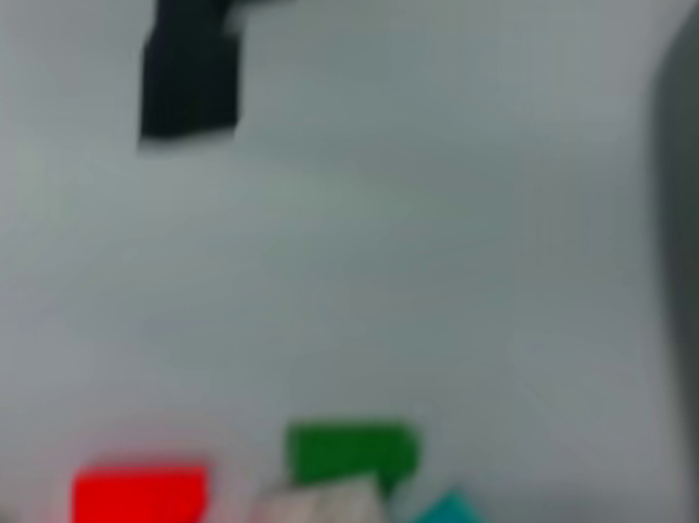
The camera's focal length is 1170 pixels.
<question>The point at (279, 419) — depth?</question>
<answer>From where the picture was taken, the point at (279, 419) is about 31.3 centimetres away.</answer>
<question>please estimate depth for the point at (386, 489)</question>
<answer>The point at (386, 489) has a depth from the camera of 30.4 centimetres.</answer>
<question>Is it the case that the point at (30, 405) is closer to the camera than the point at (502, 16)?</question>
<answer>yes</answer>
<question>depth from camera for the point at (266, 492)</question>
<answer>The point at (266, 492) appears at a camera distance of 30.4 centimetres.</answer>
